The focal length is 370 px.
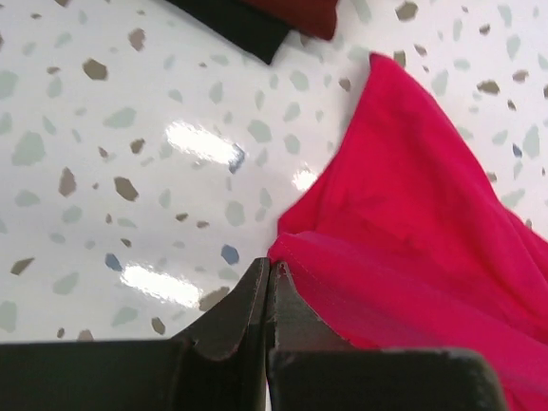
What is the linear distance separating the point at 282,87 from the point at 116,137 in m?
0.131

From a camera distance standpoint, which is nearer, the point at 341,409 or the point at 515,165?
the point at 341,409

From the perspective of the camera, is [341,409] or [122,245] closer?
[341,409]

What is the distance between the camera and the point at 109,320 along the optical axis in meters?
0.279

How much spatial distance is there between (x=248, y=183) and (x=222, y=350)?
22.2 cm

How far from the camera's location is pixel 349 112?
28.8 centimetres

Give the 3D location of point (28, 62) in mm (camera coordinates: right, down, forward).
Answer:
(-181, -106, 280)

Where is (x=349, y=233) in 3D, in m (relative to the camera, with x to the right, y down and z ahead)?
(0.059, 0.022, 0.284)

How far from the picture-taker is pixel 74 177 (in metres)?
0.280

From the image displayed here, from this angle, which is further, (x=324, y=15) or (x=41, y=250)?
(x=41, y=250)

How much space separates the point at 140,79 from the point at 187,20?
58 mm

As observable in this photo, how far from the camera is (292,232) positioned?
28.3 centimetres

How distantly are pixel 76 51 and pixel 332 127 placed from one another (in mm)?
201

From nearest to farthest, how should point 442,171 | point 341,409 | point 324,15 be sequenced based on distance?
point 341,409
point 324,15
point 442,171

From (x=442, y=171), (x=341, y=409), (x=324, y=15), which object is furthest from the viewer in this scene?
(x=442, y=171)

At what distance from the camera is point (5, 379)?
0.106 ft

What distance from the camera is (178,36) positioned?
0.284 m

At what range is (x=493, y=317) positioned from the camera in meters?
0.271

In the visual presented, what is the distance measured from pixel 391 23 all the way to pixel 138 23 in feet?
0.647

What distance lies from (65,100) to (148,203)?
3.88 inches

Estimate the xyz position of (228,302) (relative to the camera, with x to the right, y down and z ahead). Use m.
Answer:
(-0.012, 0.026, 0.099)

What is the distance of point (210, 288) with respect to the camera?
0.924 ft

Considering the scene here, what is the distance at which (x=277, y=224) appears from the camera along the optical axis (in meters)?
0.283
